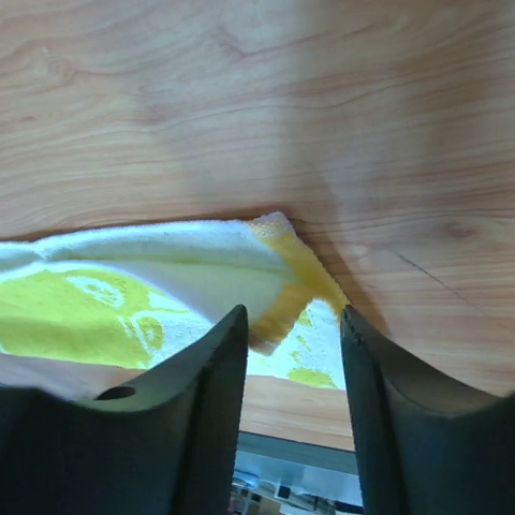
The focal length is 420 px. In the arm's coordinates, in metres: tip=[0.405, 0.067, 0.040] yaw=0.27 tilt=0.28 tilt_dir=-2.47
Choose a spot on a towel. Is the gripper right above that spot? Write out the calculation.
Towel: at (117, 295)
Spot straight below the gripper: (305, 277)
Gap right in the picture: about -0.100 m
Gap up in the picture: about -0.054 m
Picture right, in the arm's axes = (cos(yaw), sin(yaw)) = (cos(0.27), sin(0.27)) = (0.964, 0.267)
Picture up, in the arm's axes = (-sin(yaw), cos(yaw)) = (-0.267, 0.964)
Move = gap right * picture right + gap up * picture up = -0.100 * (0.964, 0.267) + (-0.054) * (-0.267, 0.964) = (-0.082, -0.079) m
Target = tip + move = (0.405, 0.067) + (-0.082, -0.079) = (0.323, -0.012) m
Distance to move = sqrt((-0.082)^2 + (-0.079)^2) = 0.114 m
Lined up (within 0.02 m)? 0.114 >= 0.02, so no
